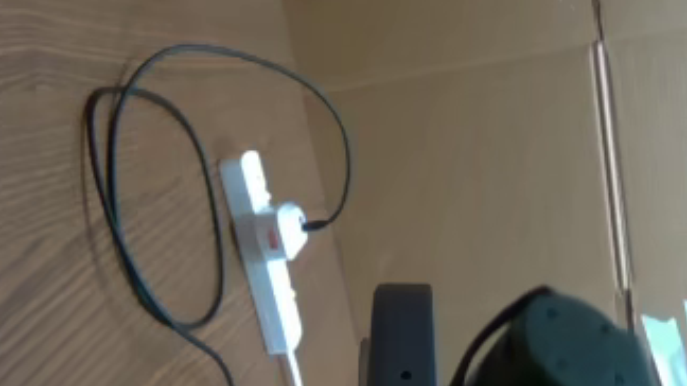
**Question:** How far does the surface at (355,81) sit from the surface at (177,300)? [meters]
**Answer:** It's about 0.592 m.

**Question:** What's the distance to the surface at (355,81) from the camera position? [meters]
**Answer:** 1.054 m or so.

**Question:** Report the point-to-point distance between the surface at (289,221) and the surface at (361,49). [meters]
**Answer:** Straight line: 0.448 m.

